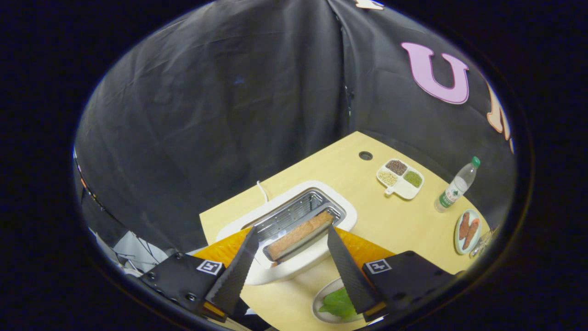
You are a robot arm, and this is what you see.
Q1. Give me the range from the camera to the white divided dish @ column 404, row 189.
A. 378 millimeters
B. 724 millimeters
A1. A

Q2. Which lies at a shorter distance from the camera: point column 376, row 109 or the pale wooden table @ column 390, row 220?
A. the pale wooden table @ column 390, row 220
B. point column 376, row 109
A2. A

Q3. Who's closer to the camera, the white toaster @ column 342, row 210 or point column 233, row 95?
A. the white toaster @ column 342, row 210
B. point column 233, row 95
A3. A

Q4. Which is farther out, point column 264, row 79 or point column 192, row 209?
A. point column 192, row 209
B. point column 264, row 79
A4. A

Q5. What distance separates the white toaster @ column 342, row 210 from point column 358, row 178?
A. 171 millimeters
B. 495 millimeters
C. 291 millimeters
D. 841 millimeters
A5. C

